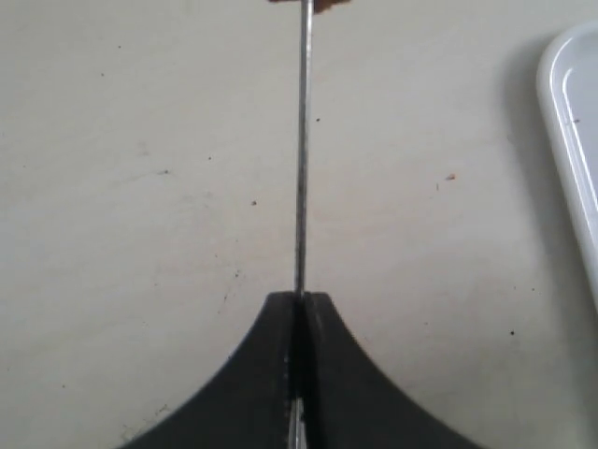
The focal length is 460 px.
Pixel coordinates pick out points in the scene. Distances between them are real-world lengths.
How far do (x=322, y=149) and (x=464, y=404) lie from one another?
142 millimetres

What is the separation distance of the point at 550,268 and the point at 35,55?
0.27 m

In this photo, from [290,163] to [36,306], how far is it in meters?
0.13

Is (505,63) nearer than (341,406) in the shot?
No

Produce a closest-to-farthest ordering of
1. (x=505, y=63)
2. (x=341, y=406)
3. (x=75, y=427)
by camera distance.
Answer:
(x=341, y=406) → (x=75, y=427) → (x=505, y=63)

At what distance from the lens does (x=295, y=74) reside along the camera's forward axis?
0.741ft

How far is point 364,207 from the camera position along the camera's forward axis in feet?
0.74

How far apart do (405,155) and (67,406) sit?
0.20 metres

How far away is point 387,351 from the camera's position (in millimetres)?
224

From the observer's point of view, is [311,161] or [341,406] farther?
[311,161]

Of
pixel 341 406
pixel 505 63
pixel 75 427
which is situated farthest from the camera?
pixel 505 63

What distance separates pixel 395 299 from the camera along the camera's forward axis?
0.739ft

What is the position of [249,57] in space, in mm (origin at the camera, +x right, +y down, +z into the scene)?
(-23, -71, 225)

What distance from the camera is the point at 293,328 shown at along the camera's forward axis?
0.322 feet

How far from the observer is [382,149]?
22.7 centimetres

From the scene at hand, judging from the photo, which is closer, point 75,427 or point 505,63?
point 75,427

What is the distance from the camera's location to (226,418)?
0.212ft

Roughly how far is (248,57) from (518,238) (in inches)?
6.31

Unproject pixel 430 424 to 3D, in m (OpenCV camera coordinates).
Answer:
(0.019, 0.031, 0.065)

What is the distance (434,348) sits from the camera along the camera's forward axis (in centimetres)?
22.6

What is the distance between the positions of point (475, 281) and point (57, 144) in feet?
0.69

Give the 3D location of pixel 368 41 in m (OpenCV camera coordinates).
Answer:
(0.035, -0.080, 0.229)

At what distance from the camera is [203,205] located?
0.22 m
